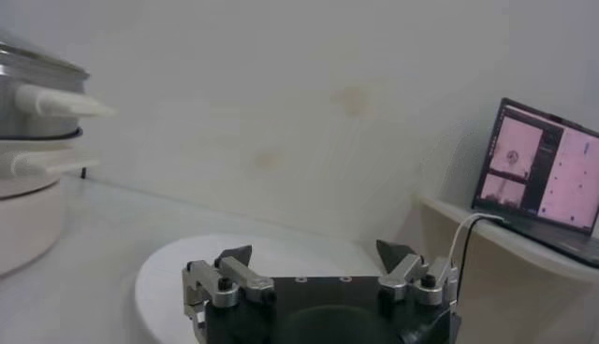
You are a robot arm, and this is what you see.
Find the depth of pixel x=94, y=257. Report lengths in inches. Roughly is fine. 15 in
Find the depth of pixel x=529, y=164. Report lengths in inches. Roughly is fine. 28 in
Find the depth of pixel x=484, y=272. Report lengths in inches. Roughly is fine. 32 in
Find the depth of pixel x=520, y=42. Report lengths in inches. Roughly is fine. 29 in
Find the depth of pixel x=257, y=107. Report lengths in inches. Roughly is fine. 27 in
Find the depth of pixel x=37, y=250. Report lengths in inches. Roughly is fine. 14 in
